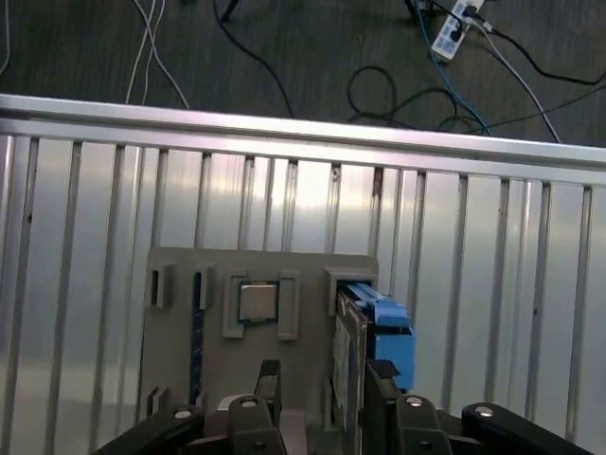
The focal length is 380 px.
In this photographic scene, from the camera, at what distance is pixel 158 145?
1.133ft

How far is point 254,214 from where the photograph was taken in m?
0.346

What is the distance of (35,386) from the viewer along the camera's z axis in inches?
13.36

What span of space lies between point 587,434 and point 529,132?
1111 mm

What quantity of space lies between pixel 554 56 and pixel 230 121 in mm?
1333

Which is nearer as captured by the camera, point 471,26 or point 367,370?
point 367,370

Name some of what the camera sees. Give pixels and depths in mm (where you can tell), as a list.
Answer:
- floor (401, 85): 1201 mm
- disk (348, 346)
- small square silver chip (257, 300): 325 mm

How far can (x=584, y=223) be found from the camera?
1.164ft

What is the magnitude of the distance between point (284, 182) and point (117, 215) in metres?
0.157

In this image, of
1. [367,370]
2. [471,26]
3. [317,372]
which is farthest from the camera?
[471,26]

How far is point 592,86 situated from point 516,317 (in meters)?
1.274

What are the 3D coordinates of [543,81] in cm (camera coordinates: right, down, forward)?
(79.4, -48.9, 121.3)

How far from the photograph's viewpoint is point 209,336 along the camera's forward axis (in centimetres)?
33.3

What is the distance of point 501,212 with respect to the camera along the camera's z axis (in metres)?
0.354

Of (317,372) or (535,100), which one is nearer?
(317,372)

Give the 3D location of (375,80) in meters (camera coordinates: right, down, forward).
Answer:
(0.239, -0.486, 1.200)

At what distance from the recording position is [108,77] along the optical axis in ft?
3.914

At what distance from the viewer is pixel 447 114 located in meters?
1.203
